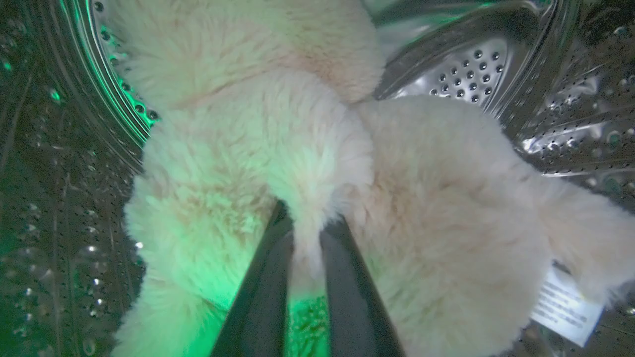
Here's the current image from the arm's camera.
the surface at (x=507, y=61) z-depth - 0.27 m
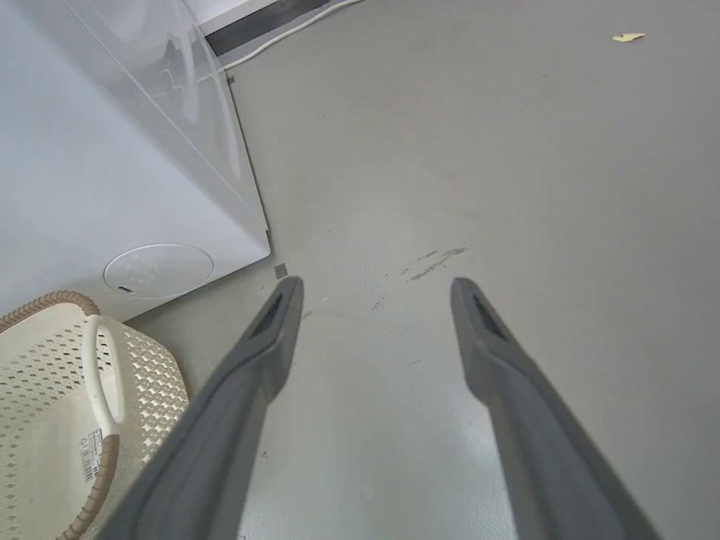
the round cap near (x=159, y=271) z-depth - 0.42 m
